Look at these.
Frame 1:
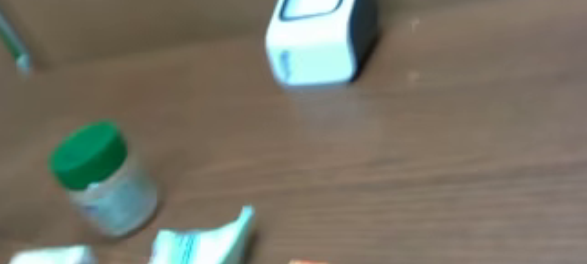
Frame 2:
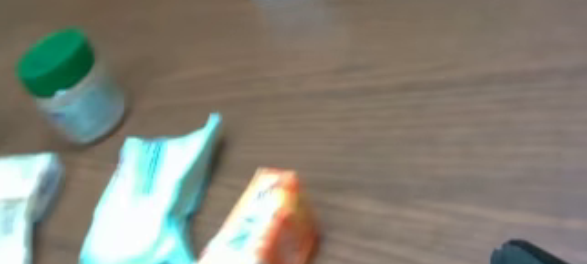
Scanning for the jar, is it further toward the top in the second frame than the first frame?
Yes
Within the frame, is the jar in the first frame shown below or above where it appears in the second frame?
Below
